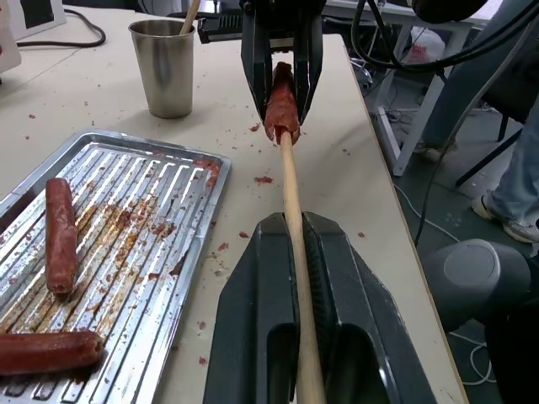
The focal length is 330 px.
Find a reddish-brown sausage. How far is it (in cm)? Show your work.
Position in the image: (281, 113)
Edge pixels: (269, 103), (296, 103)
Apparent size = 296 − 269 = 27 px
Real size ≈ 1.3 cm
Distance from the camera = focal length × real size ÷ apparent size = 330 × 1.3 ÷ 27 = 15.9 cm
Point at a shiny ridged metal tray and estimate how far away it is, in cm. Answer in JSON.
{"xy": [146, 195], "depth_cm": 25.9}
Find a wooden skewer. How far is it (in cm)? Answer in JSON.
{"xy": [309, 386], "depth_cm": 6.3}
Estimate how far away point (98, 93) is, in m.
0.40
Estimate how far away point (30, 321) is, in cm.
17.6
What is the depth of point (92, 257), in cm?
21.2
